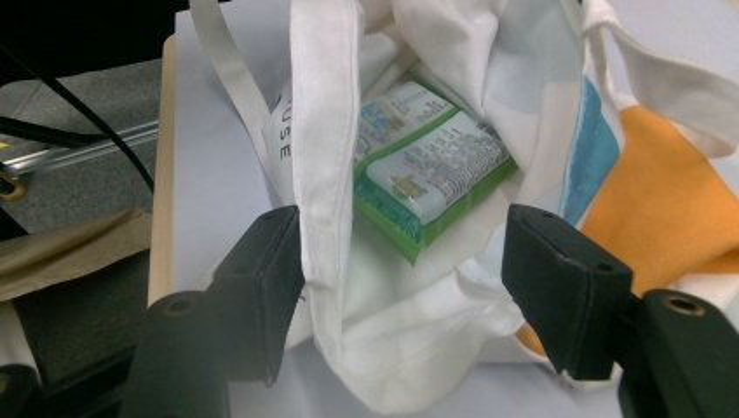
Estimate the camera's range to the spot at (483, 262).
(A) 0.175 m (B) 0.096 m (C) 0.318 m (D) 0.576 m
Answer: A
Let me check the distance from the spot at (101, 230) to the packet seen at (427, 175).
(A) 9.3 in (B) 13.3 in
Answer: B
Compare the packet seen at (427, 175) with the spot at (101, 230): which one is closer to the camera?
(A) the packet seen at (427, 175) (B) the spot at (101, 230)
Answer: A
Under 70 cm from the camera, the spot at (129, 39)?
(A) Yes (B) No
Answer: B
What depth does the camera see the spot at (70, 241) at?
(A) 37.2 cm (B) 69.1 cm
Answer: A
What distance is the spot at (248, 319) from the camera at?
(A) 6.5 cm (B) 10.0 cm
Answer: A
